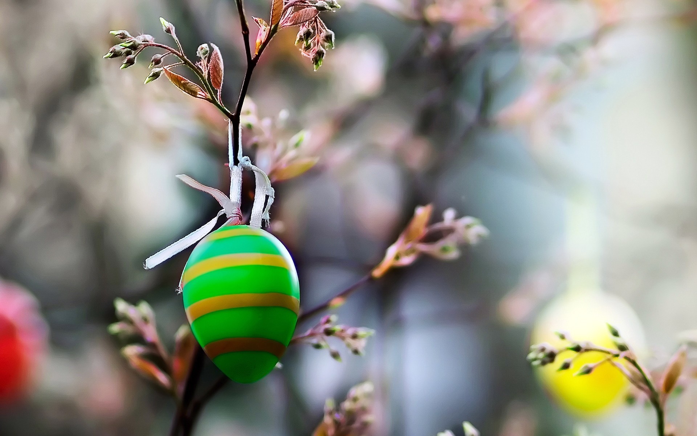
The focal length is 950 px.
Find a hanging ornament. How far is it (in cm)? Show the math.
Location: (238, 282)
Endpoints: (230, 125), (249, 382)
Span in pixels = √((249 - 230)² + (382 - 125)²) = 258 px
Real span ≈ 8.2 cm
Distance from the camera = focal length × real span / span in pixels = 950 × 8.2 / 258 = 30.2 cm
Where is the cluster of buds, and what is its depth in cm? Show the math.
Location: (618, 360)
Endpoints: (533, 345), (679, 380)
Span in pixels = √((679 - 533)² + (380 - 345)²) = 150 px
Real span ≈ 5.9 cm
Distance from the camera = focal length × real span / span in pixels = 950 × 5.9 / 150 = 37.4 cm
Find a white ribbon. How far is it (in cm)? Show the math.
Location: (225, 203)
Endpoints: (146, 269), (260, 169)
Span in pixels = √((260 - 146)² + (269 - 169)²) = 152 px
Real span ≈ 5.3 cm
Distance from the camera = focal length × real span / span in pixels = 950 × 5.3 / 152 = 33.1 cm
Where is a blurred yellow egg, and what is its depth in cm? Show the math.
Location: (595, 331)
Endpoints: (584, 416), (591, 291)
Span in pixels = √((591 - 584)² + (416 - 291)²) = 125 px
Real span ≈ 6.3 cm
Distance from the camera = focal length × real span / span in pixels = 950 × 6.3 / 125 = 47.9 cm
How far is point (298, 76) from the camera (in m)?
0.554
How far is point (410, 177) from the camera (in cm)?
54.5
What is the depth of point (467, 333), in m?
0.536
